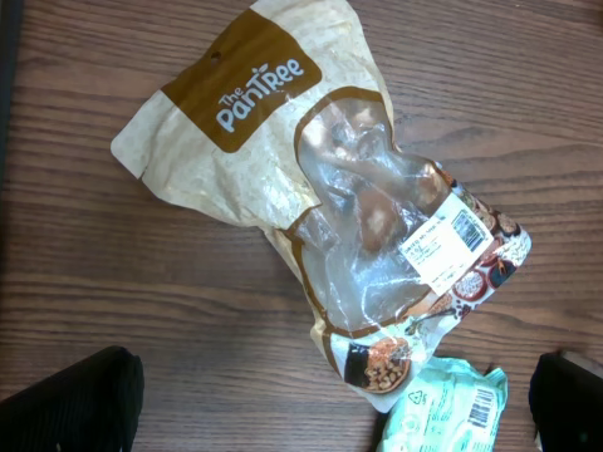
Q: Is the separation between the little green packet and the tool tip below 5 inches?
A: No.
Q: How far does the label at [447, 244] sit to either side of the jaws? Reply in plain English.
A: For the label at [447, 244]: 2.6 inches right.
Q: Across and up/down, how far is the snack bag at [258, 145] from where the TCP is pointing? Reply in plain English.
A: 1.4 inches left and 0.8 inches up to line up with the snack bag at [258, 145].
